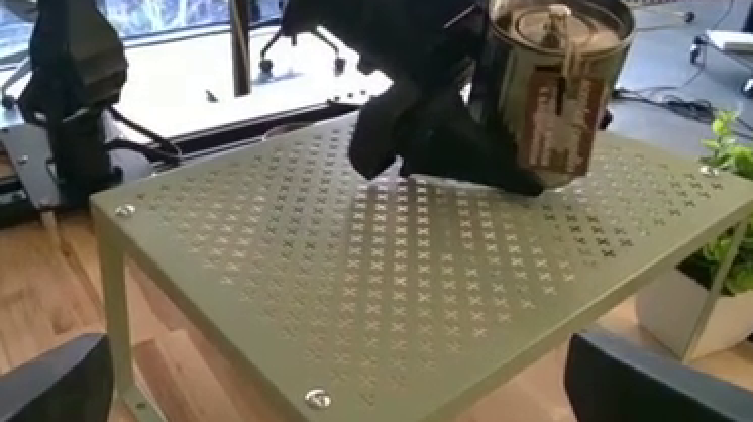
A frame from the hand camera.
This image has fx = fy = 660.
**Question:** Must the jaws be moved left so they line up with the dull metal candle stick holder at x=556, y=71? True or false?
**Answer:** False

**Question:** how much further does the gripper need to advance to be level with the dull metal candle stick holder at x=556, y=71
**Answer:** 242 mm

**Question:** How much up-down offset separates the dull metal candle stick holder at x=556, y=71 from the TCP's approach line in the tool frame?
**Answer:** 22 mm up

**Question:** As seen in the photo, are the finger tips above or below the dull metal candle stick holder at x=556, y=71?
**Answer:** Below

